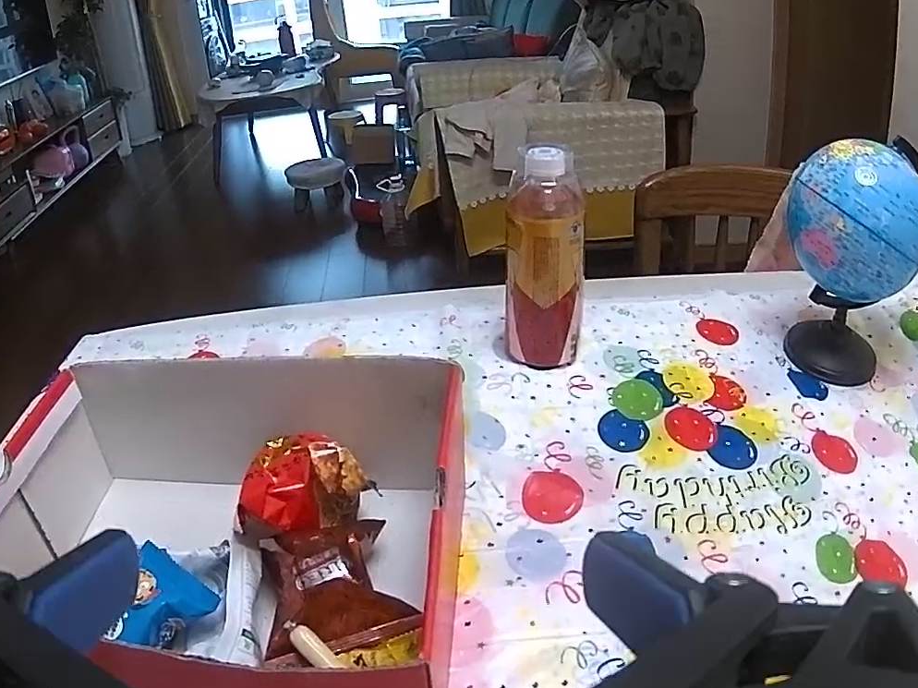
Query: If the image were rotated 90 degrees counterclockwise, would the globe at (856, 211) be below or above the drink bottle at (544, 265)?
Result: above
Query: Copying the photo's arrangement of the globe at (856, 211) and the drink bottle at (544, 265) onto a shelf, which side would the drink bottle at (544, 265) occupy, left or right?
Result: left
